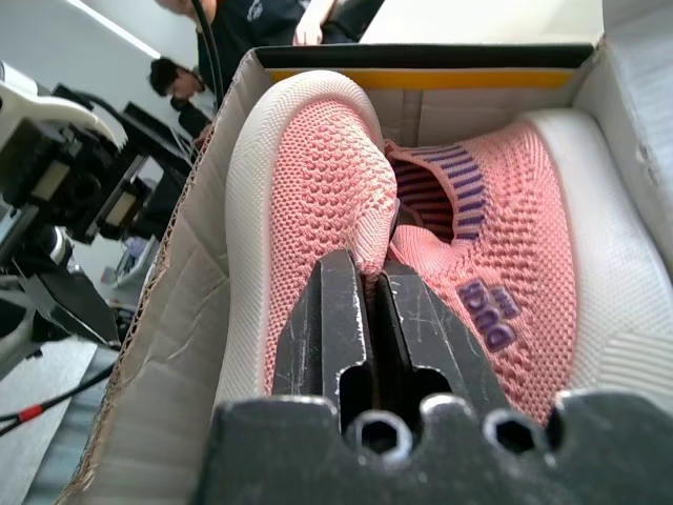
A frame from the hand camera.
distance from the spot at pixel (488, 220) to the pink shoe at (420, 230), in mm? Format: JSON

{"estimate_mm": 20}

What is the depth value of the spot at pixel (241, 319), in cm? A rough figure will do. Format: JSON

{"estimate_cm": 11}

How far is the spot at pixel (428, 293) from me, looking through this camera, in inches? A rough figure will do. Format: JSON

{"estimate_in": 3}

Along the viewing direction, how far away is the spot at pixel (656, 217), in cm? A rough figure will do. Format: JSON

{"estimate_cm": 10}

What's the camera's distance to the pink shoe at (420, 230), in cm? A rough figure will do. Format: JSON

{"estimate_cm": 12}

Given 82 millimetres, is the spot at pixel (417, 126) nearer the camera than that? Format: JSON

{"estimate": false}

